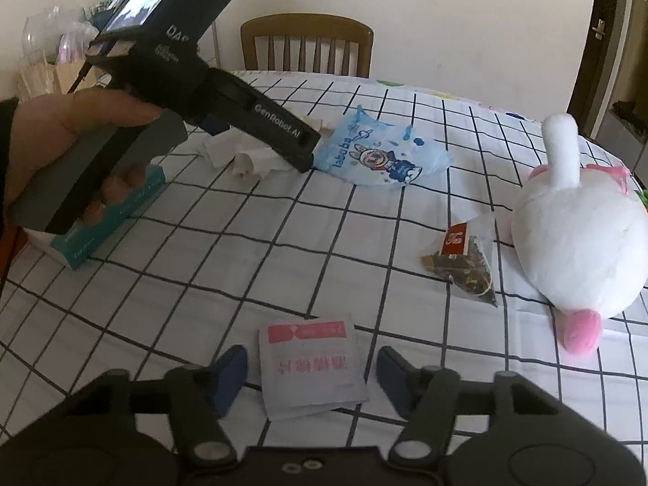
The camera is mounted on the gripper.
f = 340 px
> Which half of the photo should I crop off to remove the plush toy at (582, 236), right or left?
Right
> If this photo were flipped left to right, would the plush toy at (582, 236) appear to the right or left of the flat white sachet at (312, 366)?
Left
